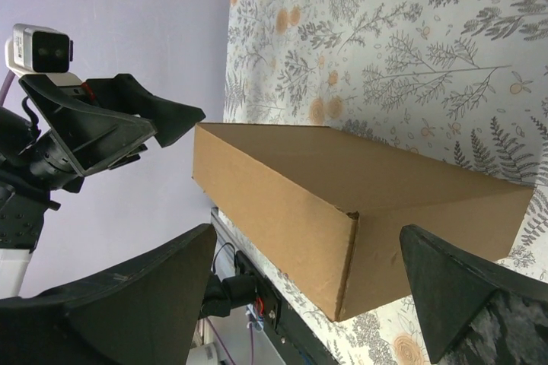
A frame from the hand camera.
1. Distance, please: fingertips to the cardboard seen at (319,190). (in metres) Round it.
0.04 metres
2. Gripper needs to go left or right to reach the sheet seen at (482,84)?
right
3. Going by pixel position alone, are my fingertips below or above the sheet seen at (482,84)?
below
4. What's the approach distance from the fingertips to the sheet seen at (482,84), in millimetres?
161 millimetres
